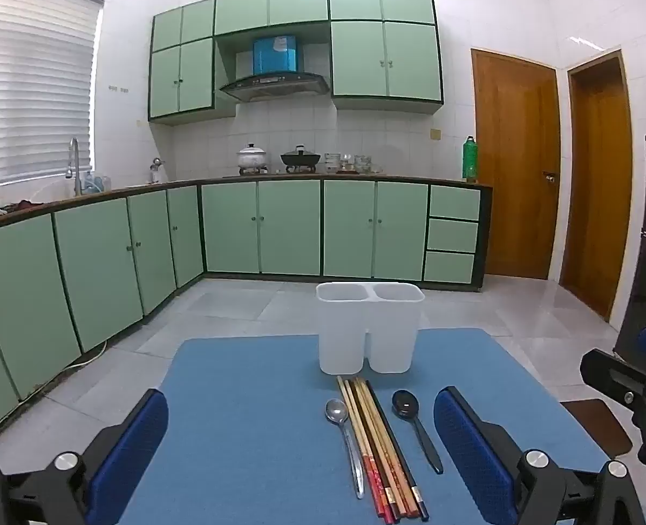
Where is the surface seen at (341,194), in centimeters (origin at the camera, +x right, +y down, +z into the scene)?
(12.6, -46.1, 220.5)

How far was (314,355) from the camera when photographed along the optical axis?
20.35 inches

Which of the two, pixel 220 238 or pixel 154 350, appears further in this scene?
pixel 220 238

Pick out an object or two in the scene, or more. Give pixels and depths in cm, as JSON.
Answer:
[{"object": "blue mat", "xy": [247, 468], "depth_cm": 29.0}]

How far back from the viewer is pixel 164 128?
257.4cm

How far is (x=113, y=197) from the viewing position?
1393mm

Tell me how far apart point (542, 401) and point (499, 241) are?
101.54 inches

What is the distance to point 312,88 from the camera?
2314 mm

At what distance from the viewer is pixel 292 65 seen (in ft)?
7.31

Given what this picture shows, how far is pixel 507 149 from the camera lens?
2400mm

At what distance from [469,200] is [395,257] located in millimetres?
660

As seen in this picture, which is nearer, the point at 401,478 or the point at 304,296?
the point at 401,478

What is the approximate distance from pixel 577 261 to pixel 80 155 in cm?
395.9

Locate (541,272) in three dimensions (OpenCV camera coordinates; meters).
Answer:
(2.060, 0.041, 2.624)

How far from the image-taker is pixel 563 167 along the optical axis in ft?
7.57

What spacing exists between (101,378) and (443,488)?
4.689 feet

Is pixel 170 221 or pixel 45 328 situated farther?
pixel 170 221

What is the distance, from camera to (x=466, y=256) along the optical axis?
218.2 cm
